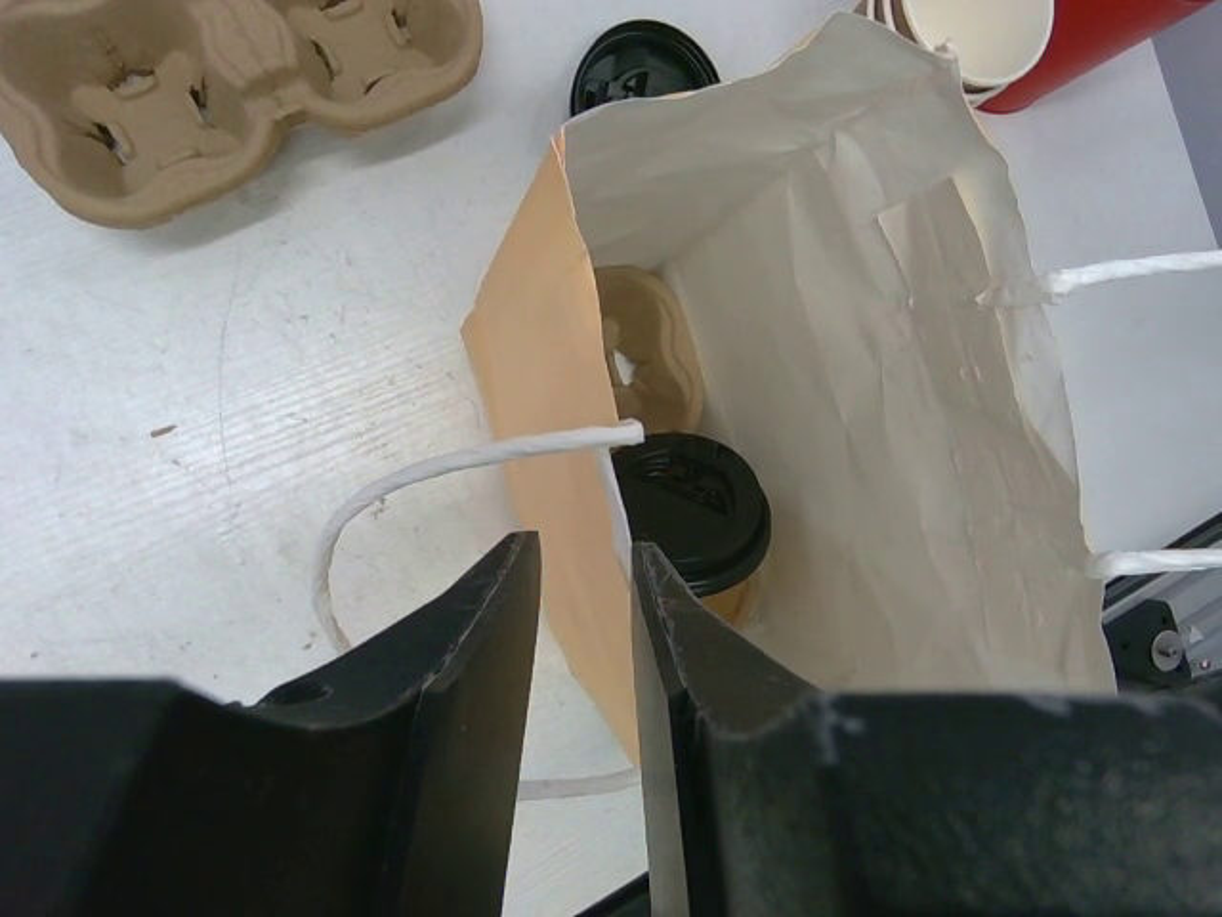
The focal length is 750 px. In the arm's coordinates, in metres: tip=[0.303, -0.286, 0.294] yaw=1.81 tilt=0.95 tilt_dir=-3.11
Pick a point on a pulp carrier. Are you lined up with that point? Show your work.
Pulp carrier: at (230, 77)
Where the gripper would land if it went straight down: (461, 512)
Error right in the picture ≈ -0.112 m
Error up in the picture ≈ 0.195 m
Picture right, in the arm's axes = (cos(yaw), sin(yaw)) = (cos(1.81), sin(1.81)) = (-0.237, 0.972)
Picture up, in the arm's axes = (-sin(yaw), cos(yaw)) = (-0.972, -0.237)
Move = error right · picture right + error up · picture up = -0.112 · (-0.237, 0.972) + 0.195 · (-0.972, -0.237) = (-0.163, -0.155) m
Target = tip + move = (0.303, -0.286) + (-0.163, -0.155) = (0.140, -0.441) m
Distance to move = √((-0.163)² + (-0.155)²) = 0.225 m
Lined up (within 0.02 m)? 0.225 ≥ 0.02, so no
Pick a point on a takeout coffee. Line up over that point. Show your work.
Takeout coffee: at (699, 512)
Where the gripper would land if it went straight down: (461, 512)
Error right in the picture ≈ 0.097 m
Error up in the picture ≈ 0.003 m
Picture right, in the arm's axes = (cos(yaw), sin(yaw)) = (cos(1.81), sin(1.81)) = (-0.237, 0.972)
Picture up, in the arm's axes = (-sin(yaw), cos(yaw)) = (-0.972, -0.237)
Move = error right · picture right + error up · picture up = 0.097 · (-0.237, 0.972) + 0.003 · (-0.972, -0.237) = (-0.026, 0.094) m
Target = tip + move = (0.303, -0.286) + (-0.026, 0.094) = (0.277, -0.192) m
Distance to move = √((-0.026)² + 0.094²) = 0.098 m
Lined up already (within 0.02 m)? 0.098 ≥ 0.02, so no
